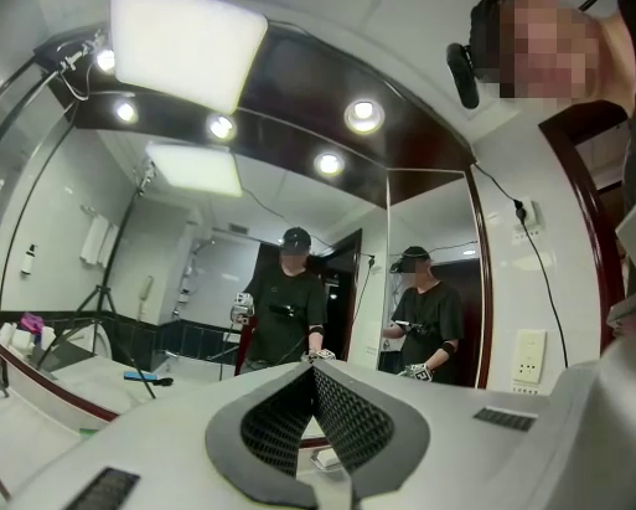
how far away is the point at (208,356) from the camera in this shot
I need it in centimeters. Looks like 201.1 centimeters.
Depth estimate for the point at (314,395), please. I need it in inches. The camera is 3.8 inches from the point at (314,395).
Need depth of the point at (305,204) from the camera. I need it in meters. Close to 1.551 meters.
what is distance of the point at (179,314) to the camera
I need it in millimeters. 1876 millimeters or so.
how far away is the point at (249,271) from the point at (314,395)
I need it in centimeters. Close to 248.9 centimeters.
